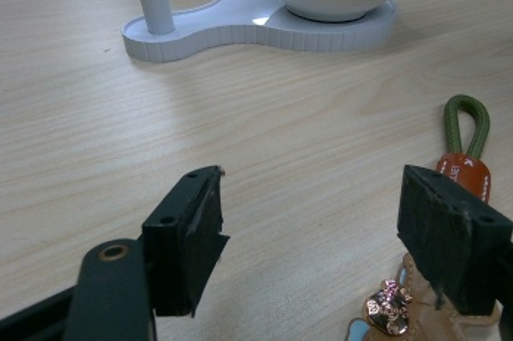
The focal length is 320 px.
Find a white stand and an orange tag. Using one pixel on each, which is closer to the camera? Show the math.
White stand: pixel (247, 16), depth: about 26.6 cm
Orange tag: pixel (465, 169), depth: about 15.2 cm
Depths: 15.2 < 26.6
Closer to the camera: orange tag
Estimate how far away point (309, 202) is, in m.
0.149
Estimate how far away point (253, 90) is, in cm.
21.3
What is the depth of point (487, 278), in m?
0.068
